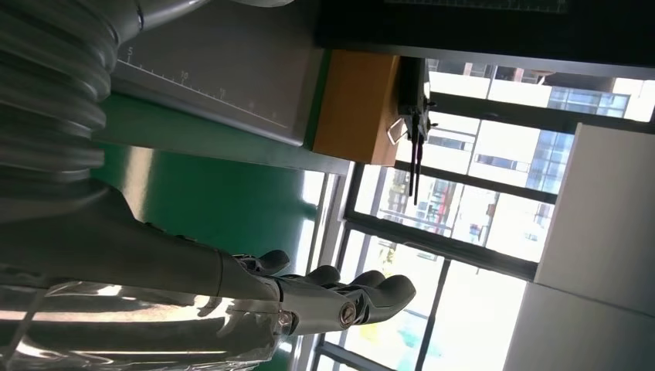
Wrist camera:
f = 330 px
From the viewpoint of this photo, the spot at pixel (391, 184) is 3.23 meters away.
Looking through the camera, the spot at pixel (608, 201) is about 2.49 meters away.
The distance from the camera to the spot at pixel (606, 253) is 2.47 meters.
